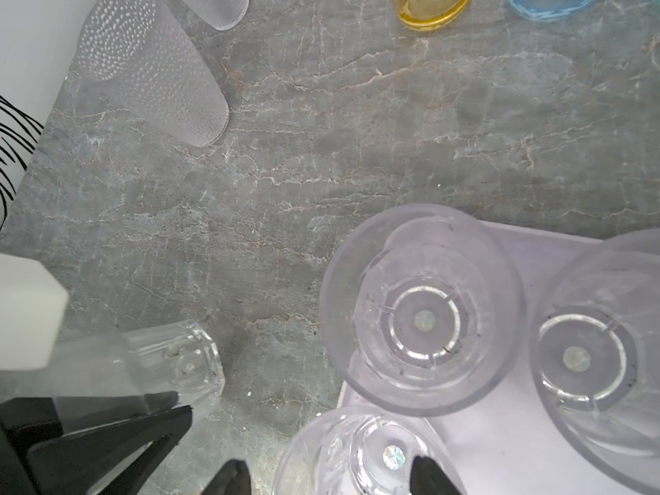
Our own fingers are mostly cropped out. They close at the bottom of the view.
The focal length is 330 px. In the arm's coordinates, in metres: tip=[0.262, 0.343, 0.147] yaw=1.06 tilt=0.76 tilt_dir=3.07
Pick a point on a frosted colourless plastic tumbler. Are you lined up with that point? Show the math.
Frosted colourless plastic tumbler: pixel (139, 60)
Going straight down, the gripper lands at: (399, 409)
Gap right in the image: about -0.149 m
Gap up in the image: about 0.217 m
Image right, in the arm's axes = (cos(yaw), sin(yaw)) = (cos(1.06), sin(1.06)) = (0.489, 0.872)
Image up, in the arm's axes = (-sin(yaw), cos(yaw)) = (-0.872, 0.489)
Move = gap right * image right + gap up * image up = -0.149 * (0.489, 0.872) + 0.217 * (-0.872, 0.489) = (-0.262, -0.024) m
Target = tip + move = (0.262, 0.343) + (-0.262, -0.024) = (0.000, 0.319) m
Distance to move = sqrt((-0.262)^2 + (-0.024)^2) = 0.263 m
Lined up (within 0.02 m)? 0.263 >= 0.02, so no
